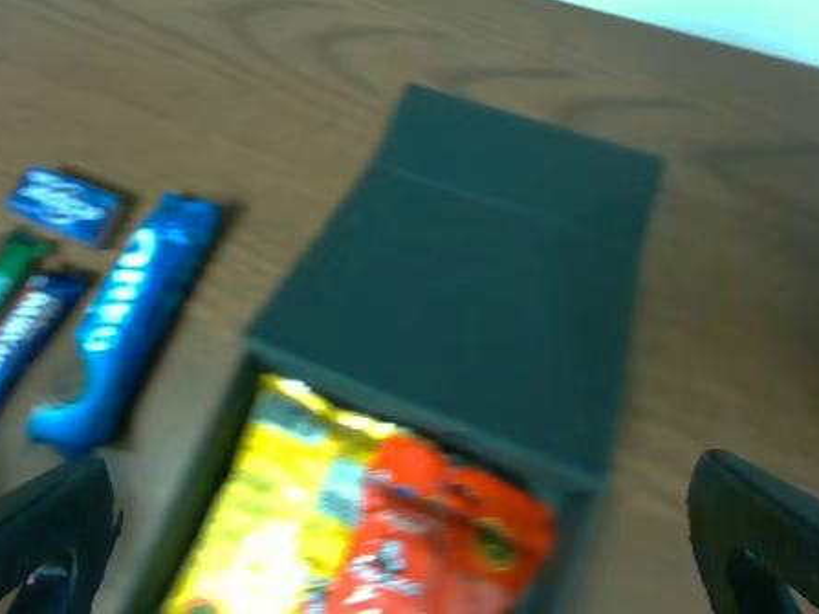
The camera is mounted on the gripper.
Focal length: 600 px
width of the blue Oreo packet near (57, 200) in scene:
4.0 centimetres
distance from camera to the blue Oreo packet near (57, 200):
42.2 centimetres
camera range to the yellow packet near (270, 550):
31.8 centimetres
